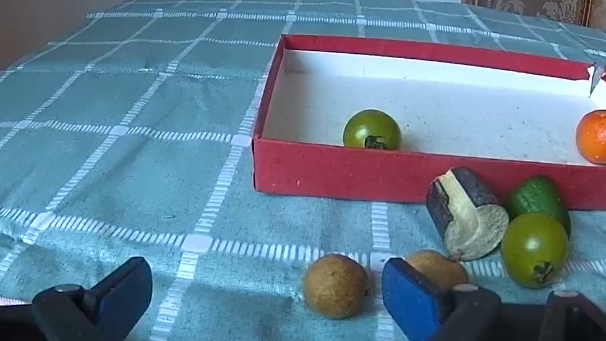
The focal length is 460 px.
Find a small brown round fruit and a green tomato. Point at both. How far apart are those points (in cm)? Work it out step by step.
Small brown round fruit: at (336, 284), depth: about 17.3 cm
Green tomato: at (370, 127), depth: about 25.9 cm
Offset in the image plane: about 7.2 cm
Depth offset = 25.9 - 17.3 = 8.6 cm
Distance = sqrt(offset in the image plane^2 + depth offset^2) = sqrt(7.2^2 + 8.6^2) = 11.2 cm
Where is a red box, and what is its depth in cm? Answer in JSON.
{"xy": [522, 105], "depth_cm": 36.0}
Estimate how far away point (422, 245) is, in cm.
22.1
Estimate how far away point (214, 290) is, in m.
0.196
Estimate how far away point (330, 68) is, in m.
0.400
